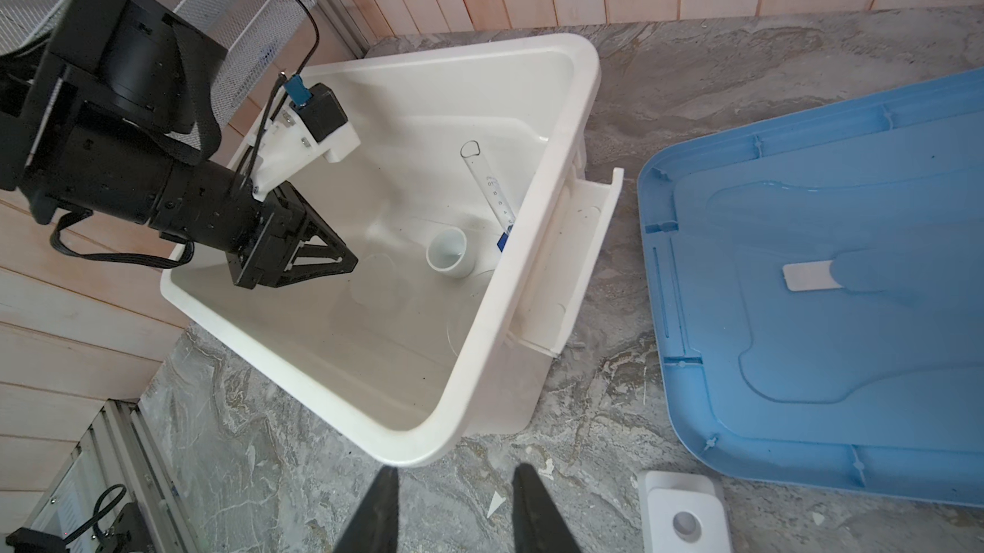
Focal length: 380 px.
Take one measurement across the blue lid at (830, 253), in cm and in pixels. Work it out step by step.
Actual span ≈ 25.5 cm
Edges: (830, 105), (830, 487)
Span in the image = 487 - 105 = 382 px
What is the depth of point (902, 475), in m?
0.205
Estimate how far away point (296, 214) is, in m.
0.289
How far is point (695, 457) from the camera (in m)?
0.244
